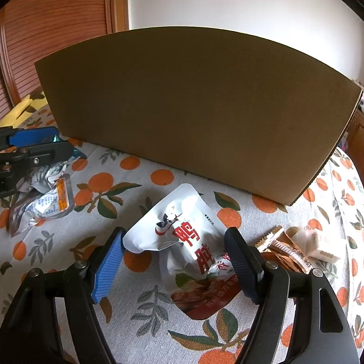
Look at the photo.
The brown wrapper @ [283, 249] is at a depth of 4.1 in.
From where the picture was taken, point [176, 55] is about 3.2 in away.
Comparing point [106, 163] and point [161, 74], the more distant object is point [106, 163].
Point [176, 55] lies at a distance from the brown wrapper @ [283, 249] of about 5.7 in.
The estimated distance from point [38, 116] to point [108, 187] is 12.2 in.
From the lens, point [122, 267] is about 4.1 in away.
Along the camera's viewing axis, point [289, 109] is 3.1 in out.
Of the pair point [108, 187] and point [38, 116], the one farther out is point [38, 116].
